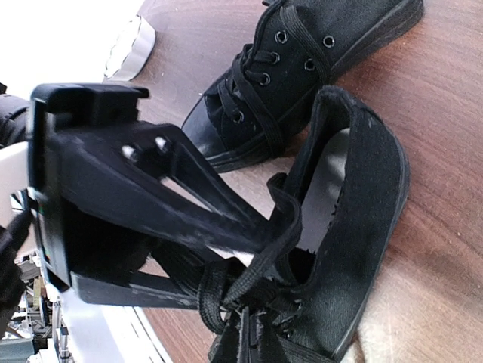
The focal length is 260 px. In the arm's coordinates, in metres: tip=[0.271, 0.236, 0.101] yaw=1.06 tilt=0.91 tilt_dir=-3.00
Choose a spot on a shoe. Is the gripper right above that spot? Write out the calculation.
Shoe: at (319, 314)
Where the gripper would land: (249, 317)
Offset right in the picture ≈ 0.008 m
Offset up in the picture ≈ -0.010 m
Picture right, in the arm's axes = (cos(yaw), sin(yaw)) = (cos(1.06), sin(1.06)) = (0.489, 0.872)
Picture up, in the arm's axes = (-sin(yaw), cos(yaw)) = (-0.872, 0.489)
Move = offset right · picture right + offset up · picture up = 0.008 · (0.489, 0.872) + (-0.010) · (-0.872, 0.489) = (0.013, 0.002) m
New position = tip + move = (0.271, 0.236) + (0.013, 0.002) = (0.284, 0.238) m
Distance to move = √(0.013² + 0.002²) = 0.013 m
Lined up (within 0.02 m)? 0.013 < 0.02, so yes
